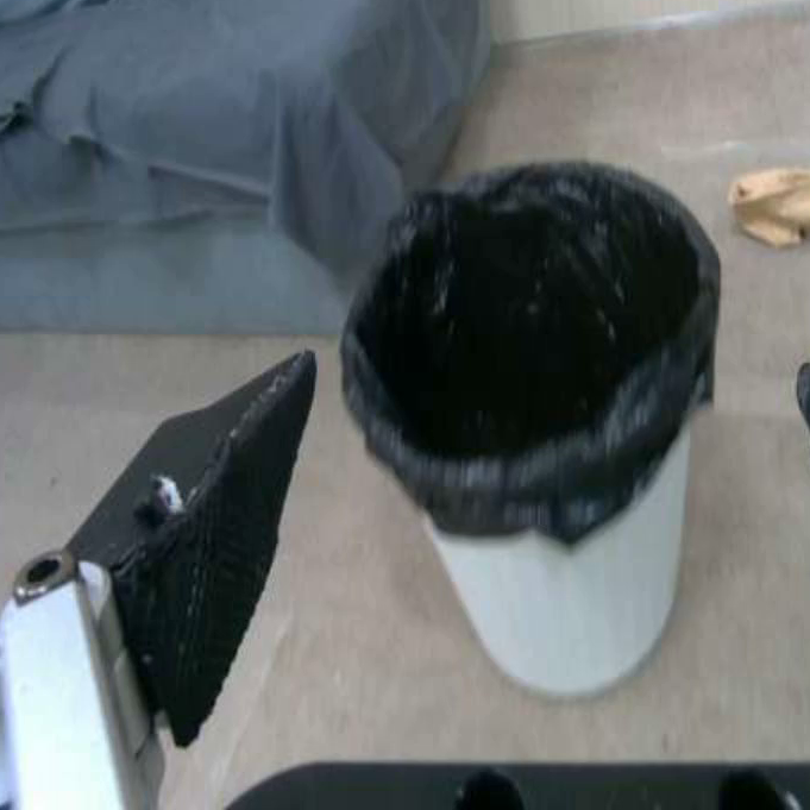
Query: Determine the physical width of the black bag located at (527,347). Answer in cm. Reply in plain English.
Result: Side to side, the width of the black bag located at (527,347) is about 23.4 cm.
